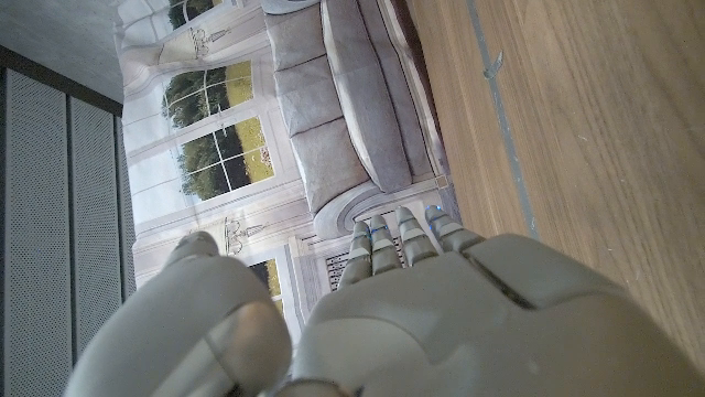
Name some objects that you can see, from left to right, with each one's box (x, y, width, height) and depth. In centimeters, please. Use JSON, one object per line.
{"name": "gray perforated panel", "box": [70, 98, 51, 257], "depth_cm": 111.3}
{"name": "gray perforated panel", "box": [116, 118, 21, 181], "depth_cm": 126.8}

